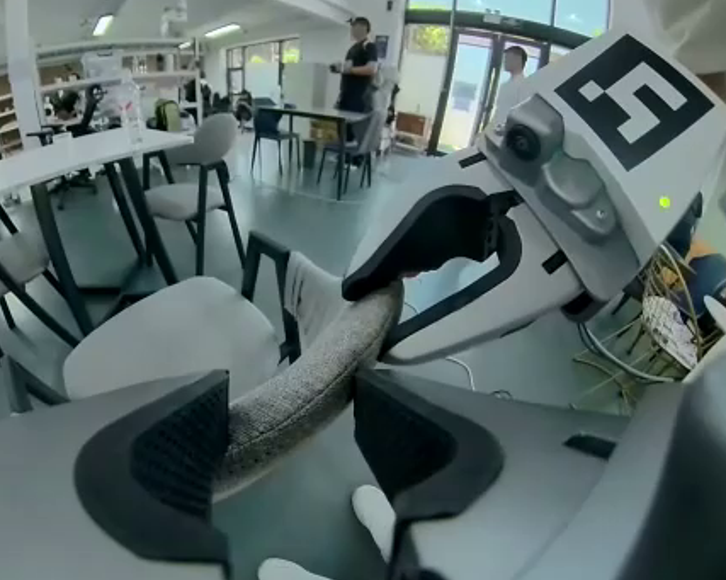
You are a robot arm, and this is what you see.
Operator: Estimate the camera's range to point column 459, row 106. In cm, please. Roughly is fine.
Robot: 393cm
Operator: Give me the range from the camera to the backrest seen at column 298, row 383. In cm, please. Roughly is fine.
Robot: 10cm
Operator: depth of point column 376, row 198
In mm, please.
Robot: 2470mm
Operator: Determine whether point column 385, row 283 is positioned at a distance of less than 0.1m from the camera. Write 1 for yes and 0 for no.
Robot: 0
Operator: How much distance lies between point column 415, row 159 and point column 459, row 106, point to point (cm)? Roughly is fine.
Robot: 133cm
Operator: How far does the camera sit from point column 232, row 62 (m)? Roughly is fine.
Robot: 3.80m
